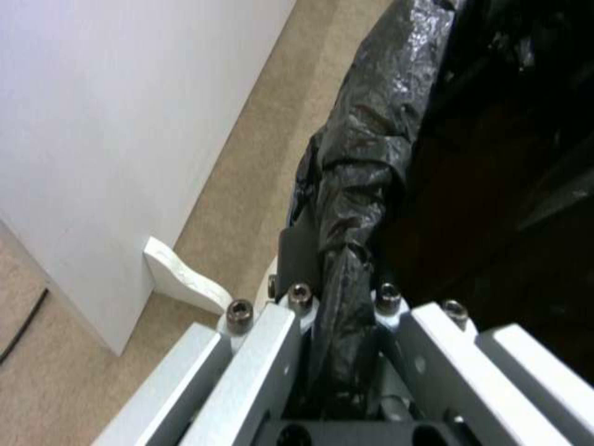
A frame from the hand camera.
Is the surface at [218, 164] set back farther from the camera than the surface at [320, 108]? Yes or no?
no
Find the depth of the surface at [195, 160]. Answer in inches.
22.4
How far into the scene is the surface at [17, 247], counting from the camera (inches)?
10.8
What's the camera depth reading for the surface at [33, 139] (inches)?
9.9
